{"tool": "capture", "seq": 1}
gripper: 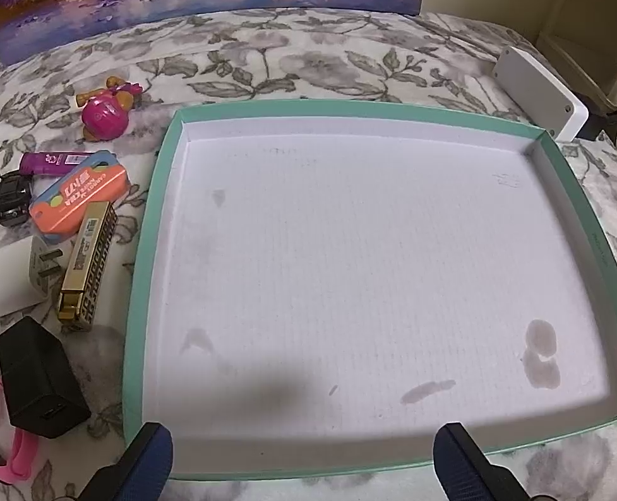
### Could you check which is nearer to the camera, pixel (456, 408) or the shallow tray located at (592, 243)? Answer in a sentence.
For pixel (456, 408) versus the shallow tray located at (592, 243), closer to the camera is pixel (456, 408).

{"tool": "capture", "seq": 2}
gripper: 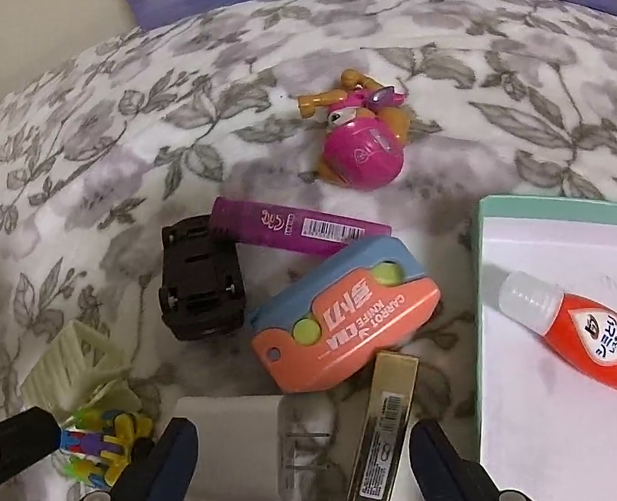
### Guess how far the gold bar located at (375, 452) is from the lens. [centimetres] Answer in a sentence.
The camera depth at the gold bar located at (375, 452) is 11.4cm.

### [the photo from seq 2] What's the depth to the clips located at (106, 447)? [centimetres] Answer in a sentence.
From the lens, the clips located at (106, 447) are about 12.0cm away.

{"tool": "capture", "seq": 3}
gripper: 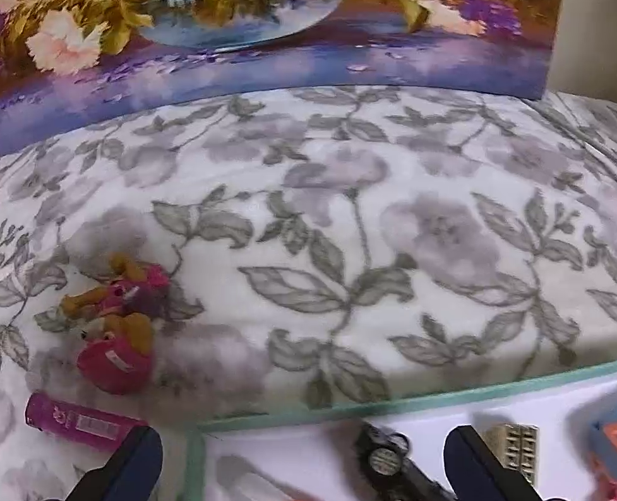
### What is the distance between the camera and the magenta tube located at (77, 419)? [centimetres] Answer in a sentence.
The distance between the lens and the magenta tube located at (77, 419) is 15.7cm.

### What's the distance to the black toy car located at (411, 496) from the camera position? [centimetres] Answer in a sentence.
Measured from the camera, the black toy car located at (411, 496) is 11.6cm away.

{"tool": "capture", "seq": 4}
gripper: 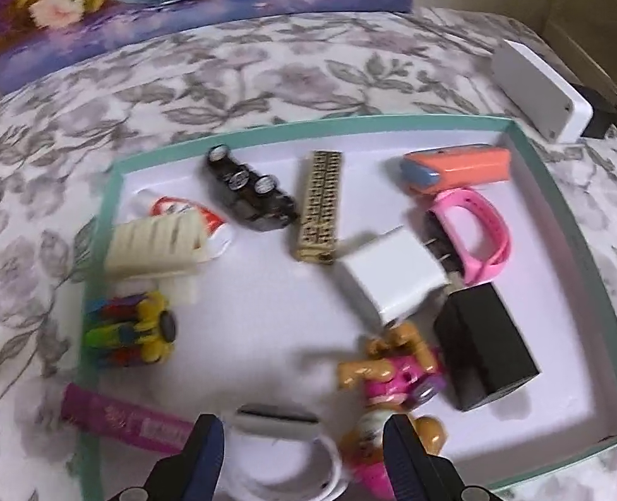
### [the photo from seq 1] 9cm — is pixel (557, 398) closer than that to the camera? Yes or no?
no

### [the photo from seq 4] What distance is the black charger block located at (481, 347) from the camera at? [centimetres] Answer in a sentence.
The black charger block located at (481, 347) appears at a camera distance of 15.0cm.

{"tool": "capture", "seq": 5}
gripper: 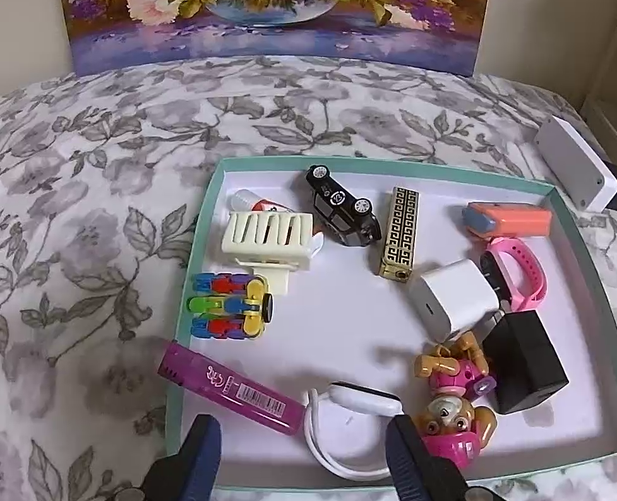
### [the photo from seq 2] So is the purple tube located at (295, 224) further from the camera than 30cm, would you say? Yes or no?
no

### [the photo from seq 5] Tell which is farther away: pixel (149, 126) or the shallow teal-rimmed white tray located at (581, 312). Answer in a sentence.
Looking at pixel (149, 126) and the shallow teal-rimmed white tray located at (581, 312), the one further back is pixel (149, 126).

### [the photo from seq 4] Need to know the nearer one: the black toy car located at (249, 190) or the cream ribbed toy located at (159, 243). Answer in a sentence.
Of the black toy car located at (249, 190) and the cream ribbed toy located at (159, 243), the lower depth value goes to the cream ribbed toy.

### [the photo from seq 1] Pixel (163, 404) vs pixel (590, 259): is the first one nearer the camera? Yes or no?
yes

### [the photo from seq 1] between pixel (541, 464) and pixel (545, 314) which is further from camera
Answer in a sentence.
Ranking pixel (541, 464) and pixel (545, 314) by depth, the farther comes out as pixel (545, 314).

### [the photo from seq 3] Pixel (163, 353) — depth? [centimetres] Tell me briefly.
Looking through the camera, pixel (163, 353) is about 18.5cm away.

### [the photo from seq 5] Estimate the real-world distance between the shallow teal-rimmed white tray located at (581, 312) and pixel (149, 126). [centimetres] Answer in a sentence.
The distance separating the shallow teal-rimmed white tray located at (581, 312) and pixel (149, 126) is roughly 43.2cm.

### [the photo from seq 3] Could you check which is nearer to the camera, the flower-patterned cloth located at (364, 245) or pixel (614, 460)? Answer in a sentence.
Of the flower-patterned cloth located at (364, 245) and pixel (614, 460), the shallower in depth is pixel (614, 460).

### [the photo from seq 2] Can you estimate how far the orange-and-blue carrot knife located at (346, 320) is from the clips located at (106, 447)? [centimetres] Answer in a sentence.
A straight line from the clips located at (106, 447) to the orange-and-blue carrot knife located at (346, 320) would be 10.4cm long.

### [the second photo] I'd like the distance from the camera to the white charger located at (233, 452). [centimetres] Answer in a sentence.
Judging by eye, the white charger located at (233, 452) is 11.8cm from the camera.

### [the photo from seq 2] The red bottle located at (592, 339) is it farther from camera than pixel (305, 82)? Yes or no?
no

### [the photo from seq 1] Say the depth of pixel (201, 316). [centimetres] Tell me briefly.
Pixel (201, 316) has a depth from the camera of 19.5cm.

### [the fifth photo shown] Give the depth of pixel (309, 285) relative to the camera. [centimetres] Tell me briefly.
The distance between the lens and pixel (309, 285) is 25.1cm.

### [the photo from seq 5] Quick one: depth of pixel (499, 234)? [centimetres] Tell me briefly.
The camera depth at pixel (499, 234) is 26.4cm.

